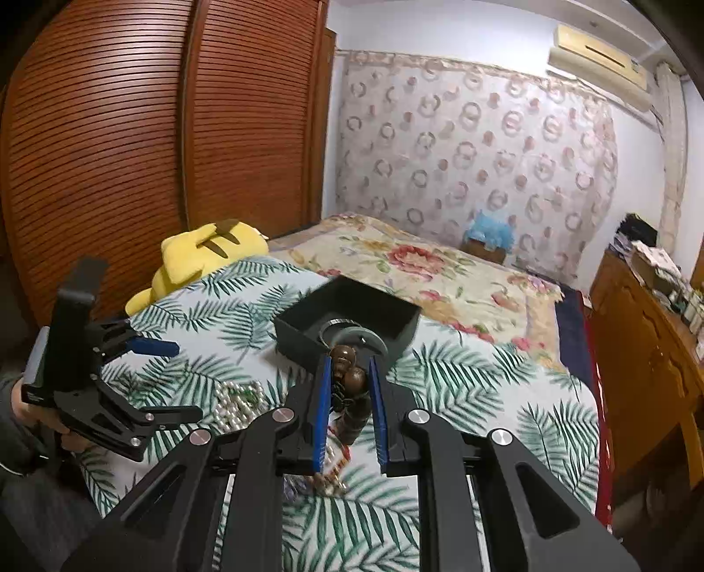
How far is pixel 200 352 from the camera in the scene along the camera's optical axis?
12.07 inches

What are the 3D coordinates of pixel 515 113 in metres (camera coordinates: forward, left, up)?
(1.341, -1.181, 1.313)

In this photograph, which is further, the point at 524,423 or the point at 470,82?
the point at 470,82

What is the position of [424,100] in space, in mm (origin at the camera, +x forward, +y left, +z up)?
(1619, -565, 1494)

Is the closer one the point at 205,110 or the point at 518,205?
the point at 205,110

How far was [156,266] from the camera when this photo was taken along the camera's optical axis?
2.660 ft

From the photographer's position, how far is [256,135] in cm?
95.4

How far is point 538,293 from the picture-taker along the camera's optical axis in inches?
42.47

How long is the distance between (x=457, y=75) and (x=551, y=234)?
1.39 meters

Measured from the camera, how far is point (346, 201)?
7.705 ft

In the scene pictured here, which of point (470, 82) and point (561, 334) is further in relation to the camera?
point (470, 82)

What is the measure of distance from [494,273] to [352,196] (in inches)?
59.44

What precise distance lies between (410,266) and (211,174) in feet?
3.01

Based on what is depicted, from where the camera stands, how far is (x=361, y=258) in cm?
120.2

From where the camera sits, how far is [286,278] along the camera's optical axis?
1.533 feet

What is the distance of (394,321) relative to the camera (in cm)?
34.6

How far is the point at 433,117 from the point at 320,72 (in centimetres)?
100.9

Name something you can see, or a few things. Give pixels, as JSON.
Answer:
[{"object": "pale green bangle", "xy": [360, 333]}, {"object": "bracelet", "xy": [350, 382]}, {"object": "thin metal ring", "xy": [337, 322]}]
